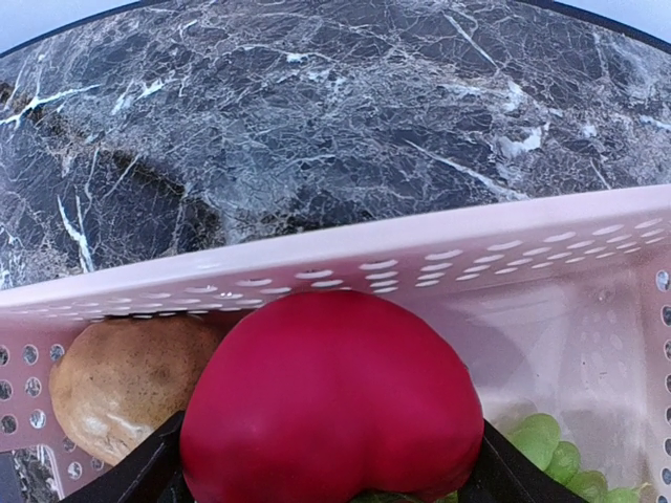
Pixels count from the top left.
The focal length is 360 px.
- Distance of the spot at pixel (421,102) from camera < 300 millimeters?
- yes
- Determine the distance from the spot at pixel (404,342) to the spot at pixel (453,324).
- 76 millimeters
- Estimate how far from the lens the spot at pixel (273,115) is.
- 172 millimeters
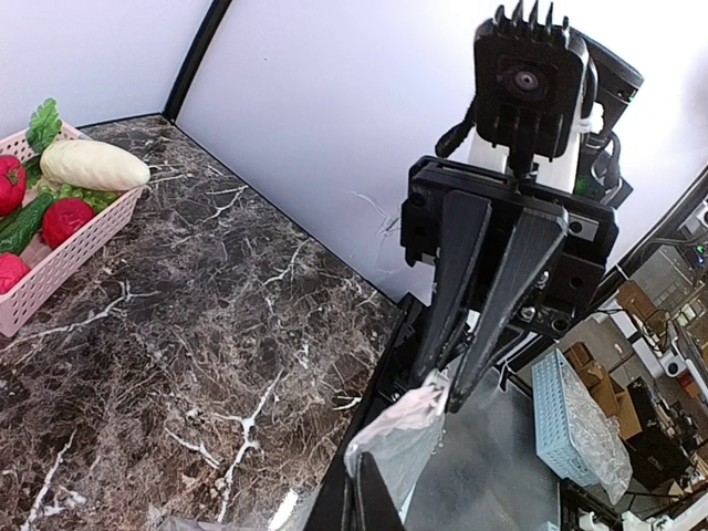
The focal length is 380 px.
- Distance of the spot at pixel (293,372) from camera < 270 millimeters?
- no
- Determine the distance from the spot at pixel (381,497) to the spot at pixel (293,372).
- 449 millimeters
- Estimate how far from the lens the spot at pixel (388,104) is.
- 676 millimeters
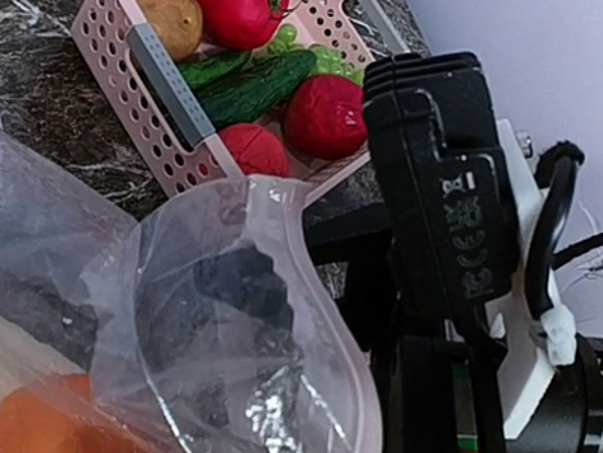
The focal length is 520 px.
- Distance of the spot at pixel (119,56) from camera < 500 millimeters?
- yes
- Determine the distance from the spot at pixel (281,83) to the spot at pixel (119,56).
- 133 millimeters
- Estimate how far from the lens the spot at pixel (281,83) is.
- 395 millimeters
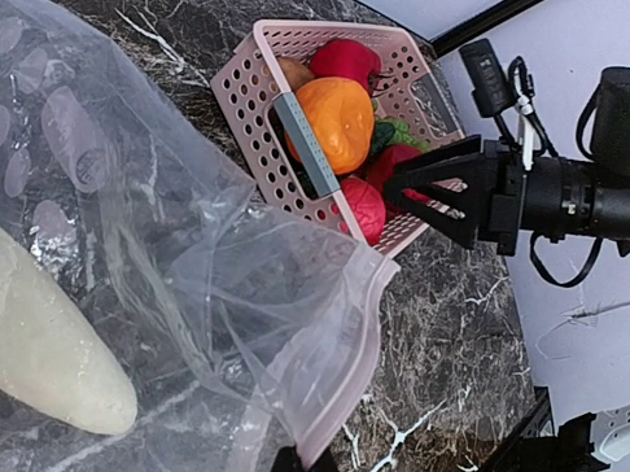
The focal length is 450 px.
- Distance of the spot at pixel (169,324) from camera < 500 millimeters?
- yes
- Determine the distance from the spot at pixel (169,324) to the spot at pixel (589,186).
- 308 millimeters
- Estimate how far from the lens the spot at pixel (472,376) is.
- 547 millimeters
